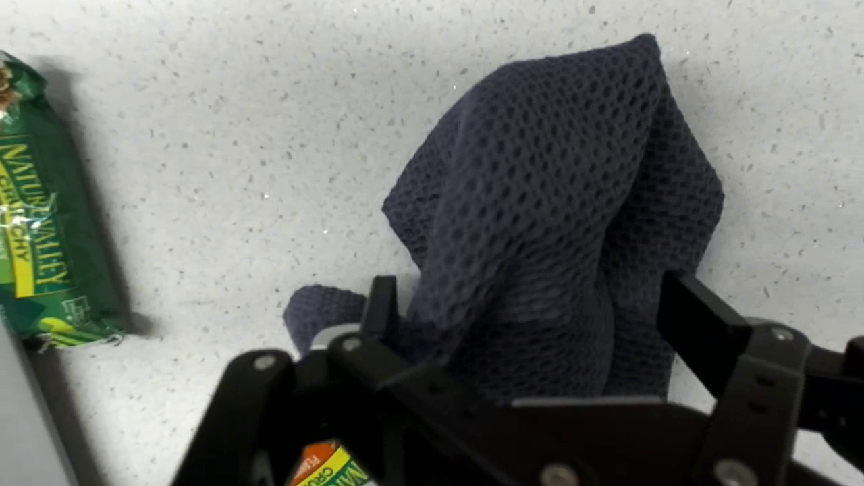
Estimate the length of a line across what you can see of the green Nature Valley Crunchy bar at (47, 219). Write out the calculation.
Actual span ≈ 12.5 cm
Opposite edges: (17, 58), (72, 346)
Apparent span = √((72 - 17)² + (346 - 58)²) = 293 px
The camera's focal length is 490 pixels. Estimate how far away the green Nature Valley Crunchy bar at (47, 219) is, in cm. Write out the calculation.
Distance = focal length × actual span / apparent span = 490 × 12.5 / 293 = 20.9 cm
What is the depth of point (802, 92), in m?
0.214
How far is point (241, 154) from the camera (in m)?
0.219
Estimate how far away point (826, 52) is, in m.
0.210
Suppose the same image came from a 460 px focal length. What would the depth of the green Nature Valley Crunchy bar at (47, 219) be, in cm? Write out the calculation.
Distance = focal length × actual span / apparent span = 460 × 12.5 / 293 = 19.6 cm
